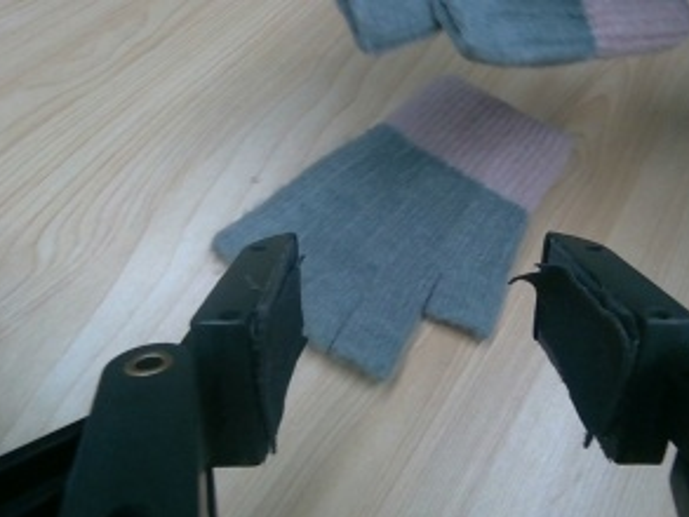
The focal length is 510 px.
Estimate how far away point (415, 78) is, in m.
0.282
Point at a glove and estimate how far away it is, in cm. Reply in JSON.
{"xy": [405, 212], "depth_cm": 22.4}
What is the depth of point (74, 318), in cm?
19.4
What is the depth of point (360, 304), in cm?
20.2
